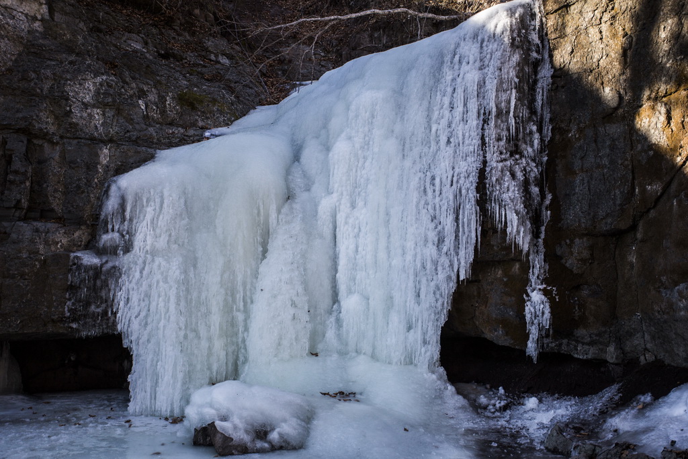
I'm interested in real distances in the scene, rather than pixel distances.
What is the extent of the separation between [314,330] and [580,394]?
2851 millimetres

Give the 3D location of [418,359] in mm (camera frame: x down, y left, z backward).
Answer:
(1392, -804, -5523)

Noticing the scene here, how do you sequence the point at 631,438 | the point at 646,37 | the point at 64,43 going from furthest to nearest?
the point at 64,43 > the point at 646,37 > the point at 631,438

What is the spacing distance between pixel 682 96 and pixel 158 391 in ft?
18.4

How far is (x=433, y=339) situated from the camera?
554 cm

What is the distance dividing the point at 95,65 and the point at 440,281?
5.50 meters

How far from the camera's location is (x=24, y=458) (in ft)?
12.8

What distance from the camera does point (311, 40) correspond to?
463 inches

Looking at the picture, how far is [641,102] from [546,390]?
2965 millimetres

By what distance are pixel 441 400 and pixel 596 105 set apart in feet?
10.8

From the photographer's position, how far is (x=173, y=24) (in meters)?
9.27

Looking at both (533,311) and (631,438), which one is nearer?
(631,438)

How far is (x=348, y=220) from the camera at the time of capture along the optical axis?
20.0 ft

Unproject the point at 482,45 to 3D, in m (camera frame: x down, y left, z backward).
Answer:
(-1.99, -1.50, -5.55)

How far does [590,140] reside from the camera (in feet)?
16.4

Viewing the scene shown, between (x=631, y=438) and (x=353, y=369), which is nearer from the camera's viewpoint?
(x=631, y=438)

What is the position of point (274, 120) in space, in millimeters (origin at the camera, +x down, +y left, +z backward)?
(-1732, 1107, -8188)

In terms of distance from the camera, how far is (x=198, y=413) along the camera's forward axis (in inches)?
179

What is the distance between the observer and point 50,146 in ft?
20.0

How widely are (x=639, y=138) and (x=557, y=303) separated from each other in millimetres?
1718

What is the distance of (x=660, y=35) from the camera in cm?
458

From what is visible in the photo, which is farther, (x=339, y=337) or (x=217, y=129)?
(x=217, y=129)

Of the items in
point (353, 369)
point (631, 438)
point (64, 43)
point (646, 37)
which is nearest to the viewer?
point (631, 438)
